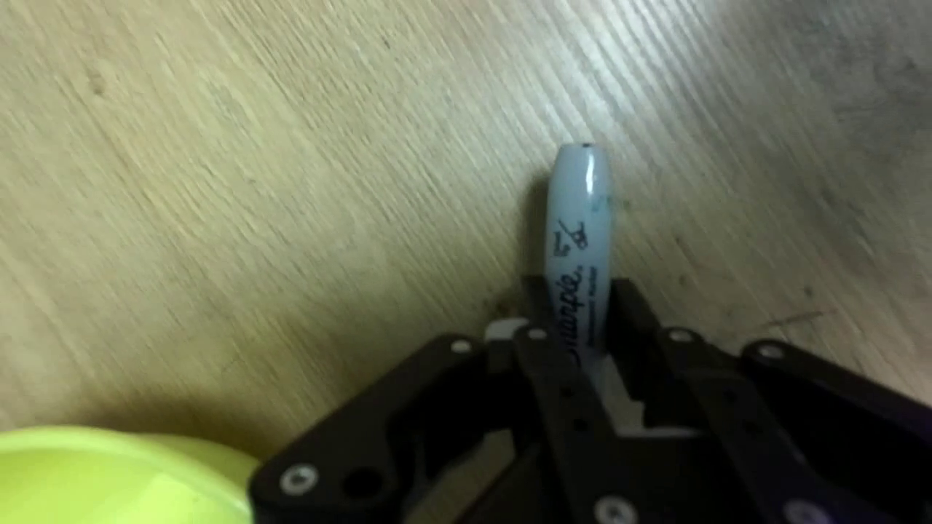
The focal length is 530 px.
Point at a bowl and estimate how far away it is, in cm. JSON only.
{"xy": [109, 480], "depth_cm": 21.3}
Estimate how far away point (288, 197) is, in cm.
20.6
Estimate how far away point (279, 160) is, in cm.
20.5
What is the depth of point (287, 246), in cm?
20.9
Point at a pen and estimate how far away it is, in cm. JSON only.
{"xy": [579, 248], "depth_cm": 15.5}
